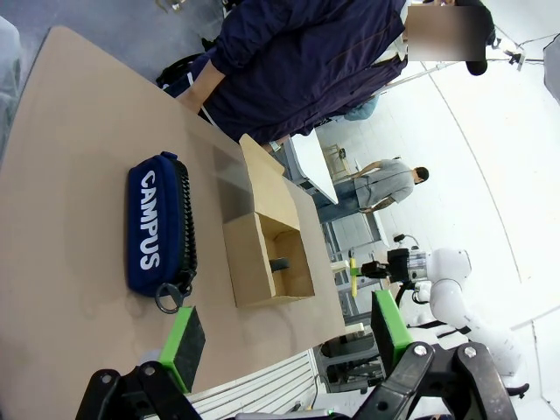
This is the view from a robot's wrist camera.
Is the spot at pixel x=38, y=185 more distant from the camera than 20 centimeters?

yes

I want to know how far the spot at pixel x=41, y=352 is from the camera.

about 25.3 centimeters

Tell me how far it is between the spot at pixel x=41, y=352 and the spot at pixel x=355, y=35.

about 82.9 centimeters

